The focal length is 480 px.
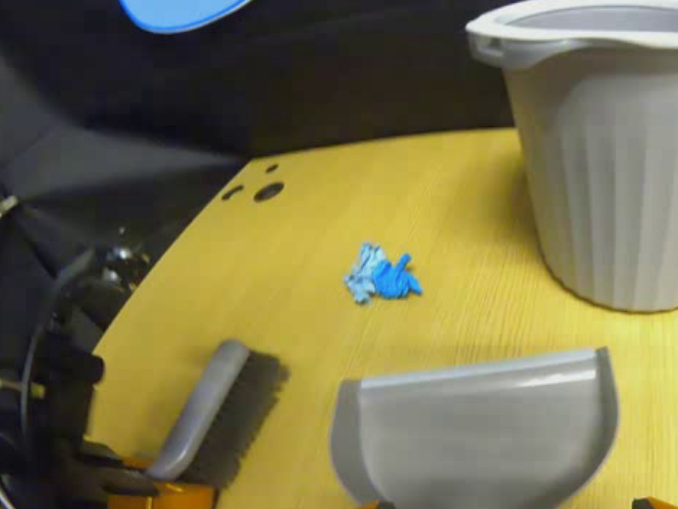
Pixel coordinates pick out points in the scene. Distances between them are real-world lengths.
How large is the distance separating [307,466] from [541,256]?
0.315m

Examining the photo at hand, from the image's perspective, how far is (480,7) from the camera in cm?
46.4

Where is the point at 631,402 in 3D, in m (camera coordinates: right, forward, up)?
(0.203, 0.264, -0.120)

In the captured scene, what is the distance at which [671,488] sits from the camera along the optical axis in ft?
0.655

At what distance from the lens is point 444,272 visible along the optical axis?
46.6 centimetres

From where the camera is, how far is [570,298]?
0.370 m

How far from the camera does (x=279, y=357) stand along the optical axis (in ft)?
1.528

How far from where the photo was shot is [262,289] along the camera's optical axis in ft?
1.868

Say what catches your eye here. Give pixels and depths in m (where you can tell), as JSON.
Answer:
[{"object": "crumpled blue trash", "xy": [379, 275], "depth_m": 0.474}, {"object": "dark bristles", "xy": [247, 402]}, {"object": "dustpan", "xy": [479, 437]}, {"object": "gray ribbed garbage bin", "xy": [641, 164], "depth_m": 0.223}]

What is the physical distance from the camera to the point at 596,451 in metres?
0.239

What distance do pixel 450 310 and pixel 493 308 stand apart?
42 millimetres

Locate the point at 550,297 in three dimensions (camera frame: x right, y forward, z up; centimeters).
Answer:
(18.8, 38.1, -4.2)

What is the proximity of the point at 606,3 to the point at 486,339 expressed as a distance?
0.353 m

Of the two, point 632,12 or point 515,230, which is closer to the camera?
point 632,12

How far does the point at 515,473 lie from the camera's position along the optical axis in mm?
260

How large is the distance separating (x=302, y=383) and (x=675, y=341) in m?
0.335

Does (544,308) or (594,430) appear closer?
(594,430)
